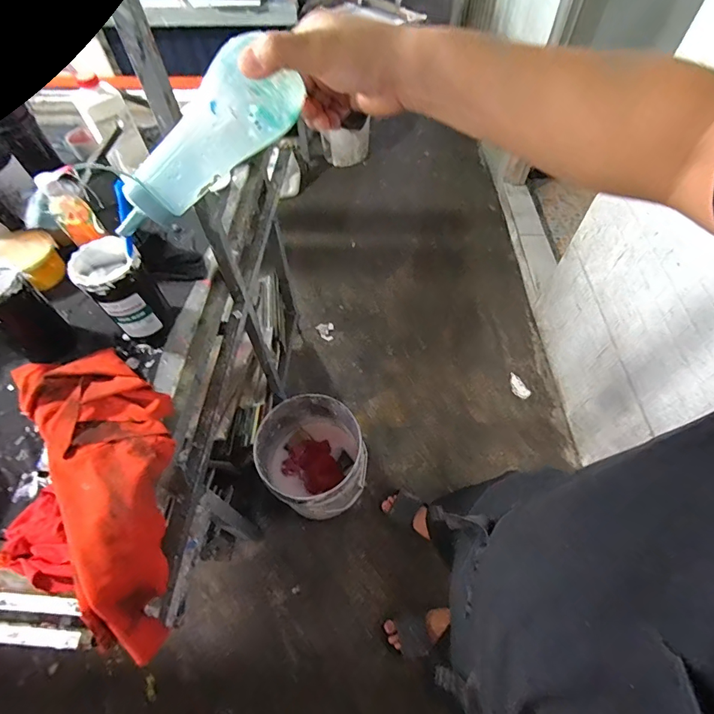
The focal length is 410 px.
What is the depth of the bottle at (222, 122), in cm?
33.1
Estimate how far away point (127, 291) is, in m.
0.67
